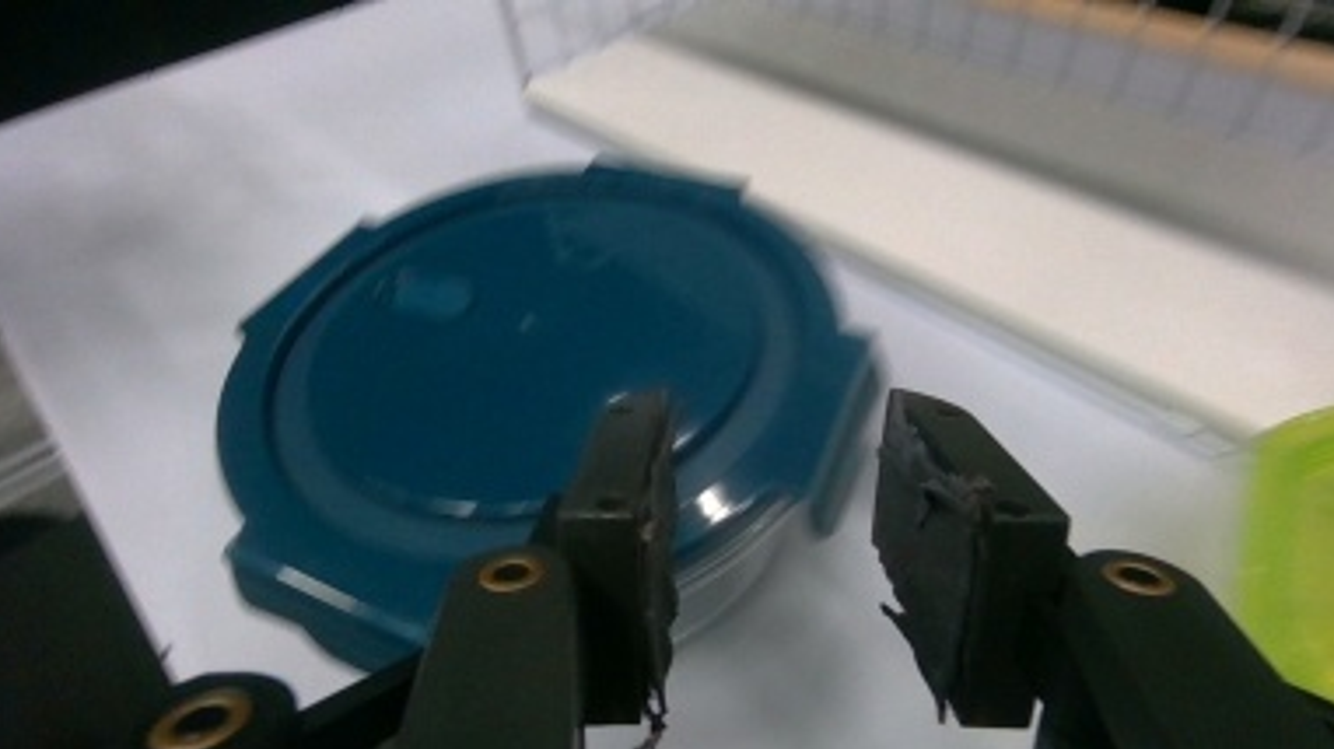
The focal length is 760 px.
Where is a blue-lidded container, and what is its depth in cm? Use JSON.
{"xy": [561, 288], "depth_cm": 19.4}
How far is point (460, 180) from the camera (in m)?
0.361
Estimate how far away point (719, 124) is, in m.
0.350
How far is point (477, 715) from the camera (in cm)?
5.5
